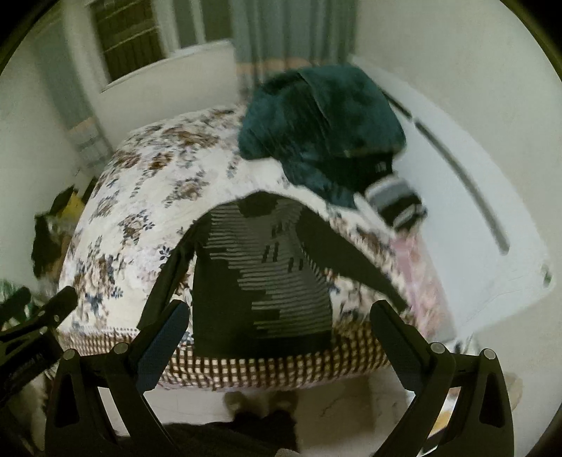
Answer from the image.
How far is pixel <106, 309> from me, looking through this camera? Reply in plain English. Looking through the camera, pixel <106, 309> is about 0.648 m away.
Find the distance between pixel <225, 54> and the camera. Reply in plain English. From the viewpoint of this photo, pixel <225, 54> is 1.250 m away.
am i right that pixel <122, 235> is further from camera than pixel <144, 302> yes
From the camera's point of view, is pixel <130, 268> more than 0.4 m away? yes
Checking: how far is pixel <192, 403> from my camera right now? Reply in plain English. Pixel <192, 403> appears at a camera distance of 0.836 m.
